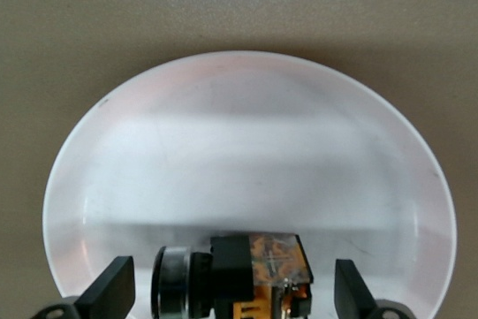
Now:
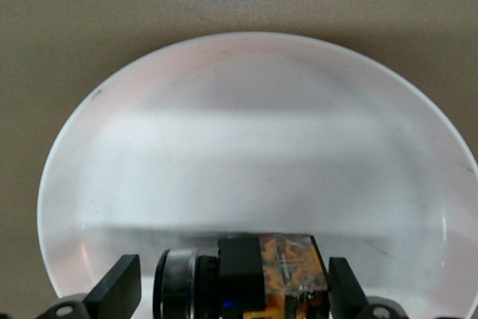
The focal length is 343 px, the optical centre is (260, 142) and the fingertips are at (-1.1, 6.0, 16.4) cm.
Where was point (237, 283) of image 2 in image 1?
[228, 276]
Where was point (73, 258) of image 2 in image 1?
[74, 254]
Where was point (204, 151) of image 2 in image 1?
[199, 156]
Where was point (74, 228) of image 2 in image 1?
[76, 226]
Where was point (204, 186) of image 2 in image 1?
[198, 187]
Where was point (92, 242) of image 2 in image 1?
[92, 240]
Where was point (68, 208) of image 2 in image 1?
[71, 208]
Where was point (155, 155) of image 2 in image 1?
[153, 159]
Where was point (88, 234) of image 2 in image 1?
[89, 232]
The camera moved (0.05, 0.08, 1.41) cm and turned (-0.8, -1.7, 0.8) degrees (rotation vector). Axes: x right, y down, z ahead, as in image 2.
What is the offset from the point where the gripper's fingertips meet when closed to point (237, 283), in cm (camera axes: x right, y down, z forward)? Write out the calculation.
Same point in image 1: (228, 276)
Lens distortion: small
With the camera's turn undone = (228, 276) rotated by (0.8, 1.7, -0.8) degrees = (240, 271)
Parallax in y = 271 - 283 = -12 px
Pixels from centre = 271 - 142 = 129 px
Depth = (focal length * move down - pixels from centre * move ahead) / parallax = (343 * 0.08 - 129 * 1.41) / (-12) = (27.44 - 181.89) / (-12) = -154.45 / (-12) = 12.9 cm
Right of the camera = (x - centre x) * depth / focal length = (237 - 260) * 12.9 / 343 = -0.9 cm
Down from the camera = (y - centre y) * depth / focal length = (283 - 142) * 12.9 / 343 = 5.3 cm
From the fingertips = (right, down, depth) - fingertips = (-0.9, 5.3, 12.9) - (-1.1, 6.0, 16.4) = (0.2, -0.7, -3.5) cm
Would the fingertips close on that exact spot? maybe
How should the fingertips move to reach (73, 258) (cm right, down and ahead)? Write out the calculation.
Same point in image 1: (74, 254)
Lens distortion: small
With the camera's turn undone = (74, 254) rotated by (0.8, 1.7, -0.8) degrees = (89, 250)
Parallax in x = 89 - 73 = 16 px
Pixels from centre = 89 - 260 = -171 px
Depth = (focal length * move right - pixels from centre * move ahead) / parallax = (343 * 0.05 - (-171) * 1.41) / 16 = (17.15 - (-241.11)) / 16 = 258.26 / 16 = 16.1 cm
Right of the camera = (x - centre x) * depth / focal length = (73 - 260) * 16.1 / 343 = -8.8 cm
Down from the camera = (y - centre y) * depth / focal length = (258 - 142) * 16.1 / 343 = 5.4 cm
From the fingertips = (right, down, depth) - fingertips = (-8.8, 5.4, 16.1) - (-1.1, 6.0, 16.4) = (-7.7, -0.6, -0.3) cm
Would the fingertips close on that exact spot? no
